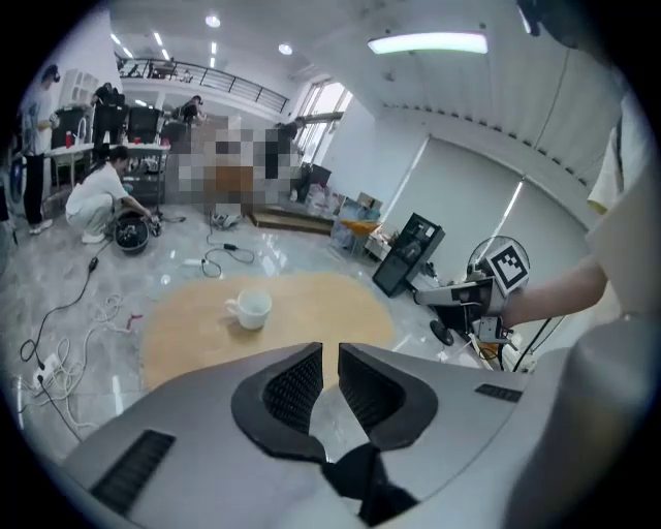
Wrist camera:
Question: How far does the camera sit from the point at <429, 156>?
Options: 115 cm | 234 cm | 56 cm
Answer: 234 cm

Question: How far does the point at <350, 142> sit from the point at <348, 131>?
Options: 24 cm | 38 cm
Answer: 38 cm

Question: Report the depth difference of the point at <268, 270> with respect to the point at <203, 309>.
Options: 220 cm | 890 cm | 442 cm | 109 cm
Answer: 109 cm

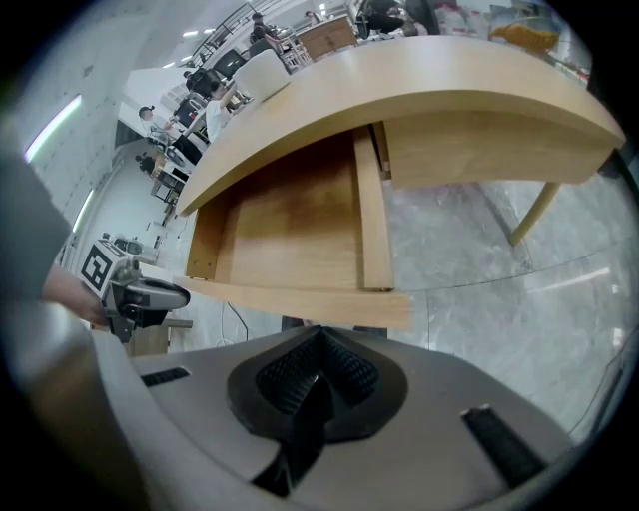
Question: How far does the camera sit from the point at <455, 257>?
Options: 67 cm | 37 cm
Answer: 37 cm

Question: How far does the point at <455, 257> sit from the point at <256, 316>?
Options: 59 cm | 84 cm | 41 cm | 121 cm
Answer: 84 cm

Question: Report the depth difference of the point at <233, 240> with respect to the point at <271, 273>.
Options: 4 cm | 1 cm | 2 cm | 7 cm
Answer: 7 cm

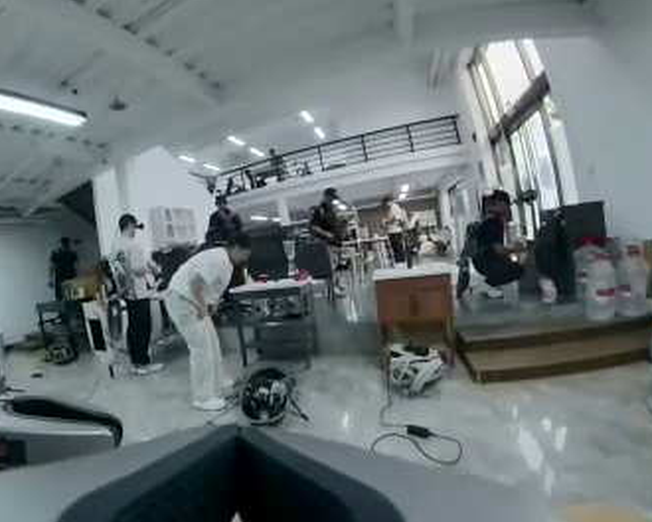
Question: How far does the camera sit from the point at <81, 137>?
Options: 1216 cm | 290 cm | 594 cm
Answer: 290 cm

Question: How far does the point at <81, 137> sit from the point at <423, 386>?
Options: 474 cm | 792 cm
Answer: 474 cm

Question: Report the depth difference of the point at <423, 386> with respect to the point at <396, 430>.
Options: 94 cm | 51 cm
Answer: 51 cm

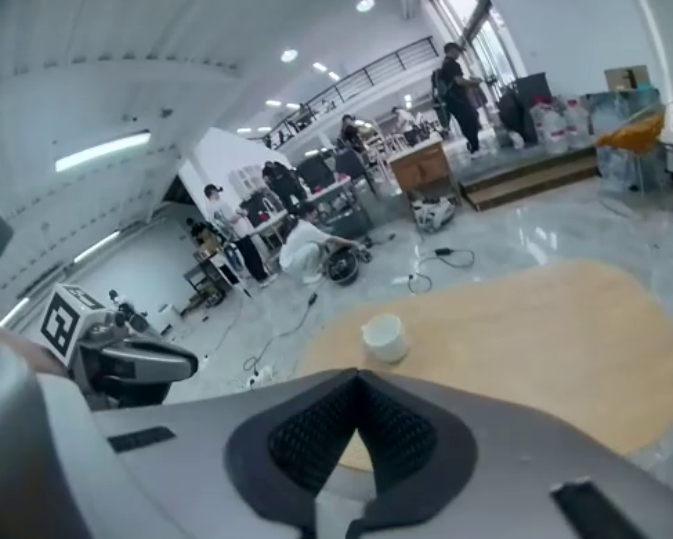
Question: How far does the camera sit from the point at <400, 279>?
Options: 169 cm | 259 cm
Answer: 169 cm

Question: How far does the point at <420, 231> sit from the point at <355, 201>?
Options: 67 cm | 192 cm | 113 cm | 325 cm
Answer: 113 cm

